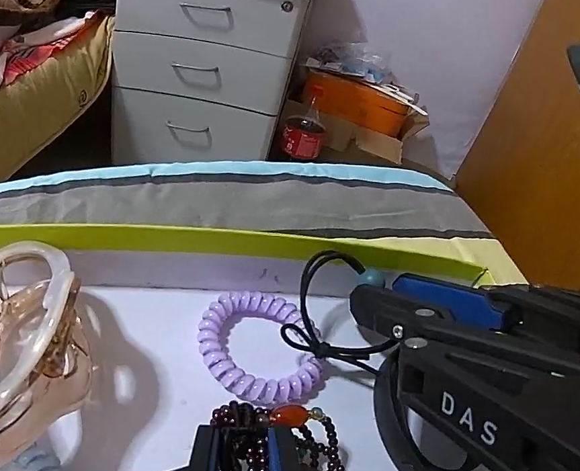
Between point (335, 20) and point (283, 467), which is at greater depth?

point (335, 20)

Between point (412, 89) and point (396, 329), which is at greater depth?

point (412, 89)

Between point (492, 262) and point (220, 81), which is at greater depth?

point (220, 81)

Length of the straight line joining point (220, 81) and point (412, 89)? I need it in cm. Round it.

about 68 cm

